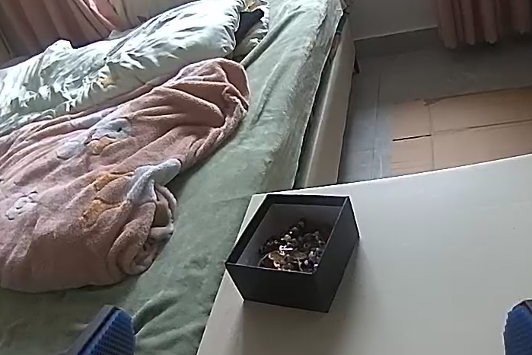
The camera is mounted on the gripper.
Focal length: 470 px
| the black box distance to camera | 18.1 inches |
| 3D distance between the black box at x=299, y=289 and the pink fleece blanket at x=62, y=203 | 16.9 inches |
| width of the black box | 4.9 inches |
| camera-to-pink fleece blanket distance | 25.6 inches |
